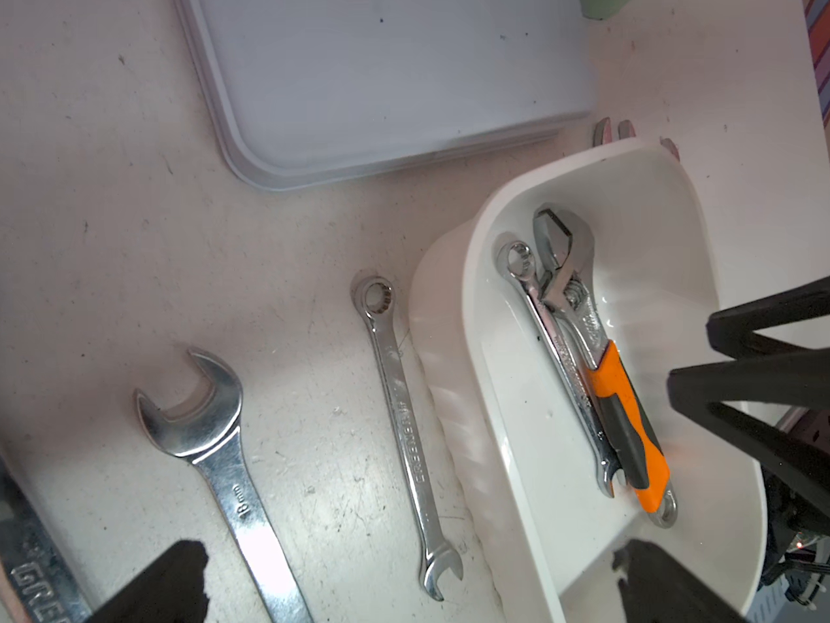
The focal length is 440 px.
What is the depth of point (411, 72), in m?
0.187
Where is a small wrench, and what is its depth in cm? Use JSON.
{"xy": [439, 553], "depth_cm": 21.5}
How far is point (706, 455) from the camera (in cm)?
26.7
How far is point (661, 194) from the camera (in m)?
0.236
